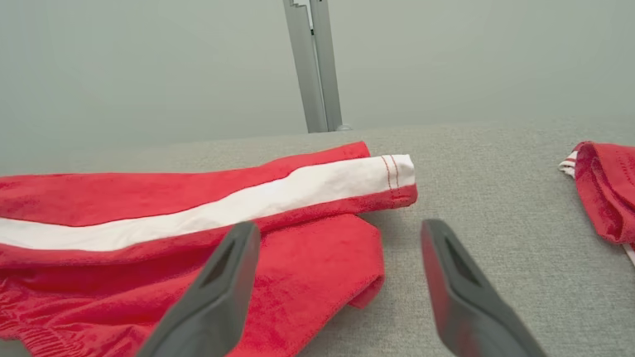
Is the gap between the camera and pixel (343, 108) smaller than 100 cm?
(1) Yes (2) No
(1)

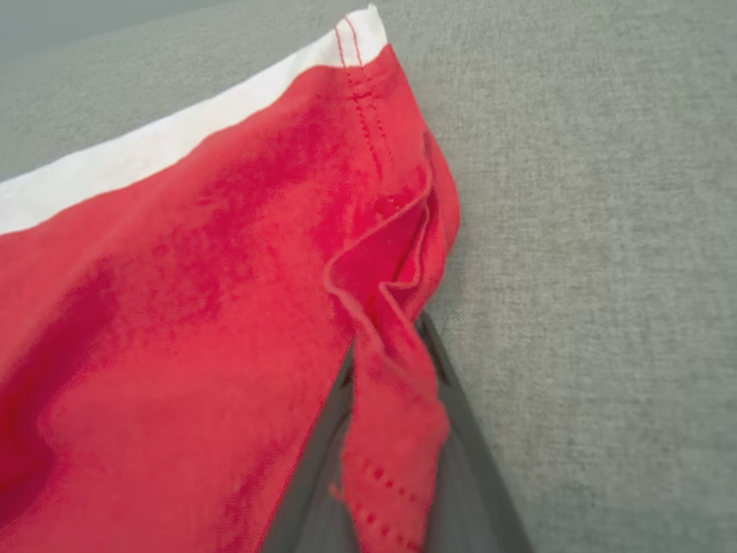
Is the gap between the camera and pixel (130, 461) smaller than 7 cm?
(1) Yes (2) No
(2)

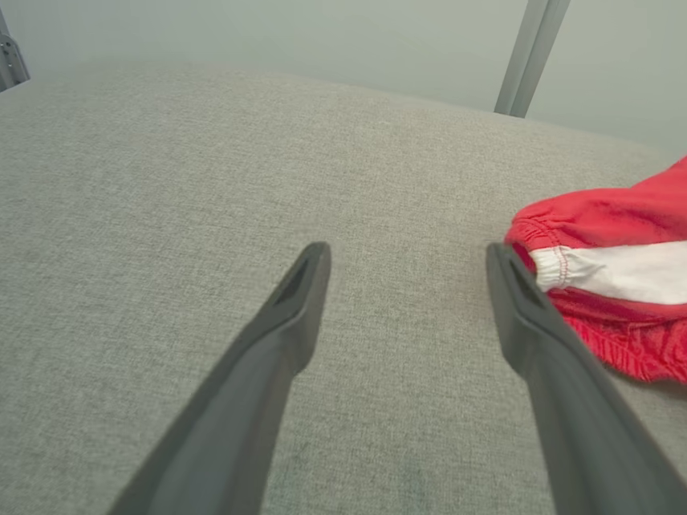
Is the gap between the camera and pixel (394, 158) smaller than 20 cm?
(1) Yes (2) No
(2)

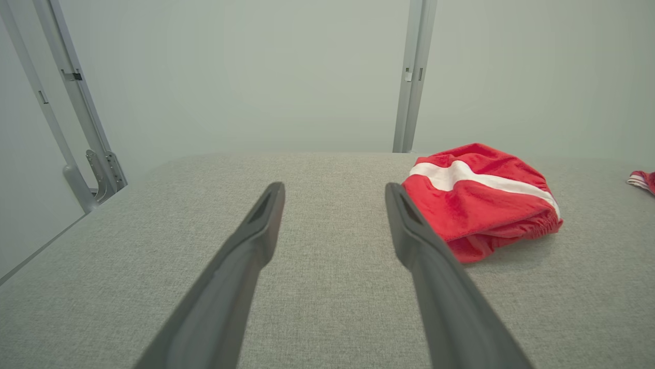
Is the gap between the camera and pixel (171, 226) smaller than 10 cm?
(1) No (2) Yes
(1)

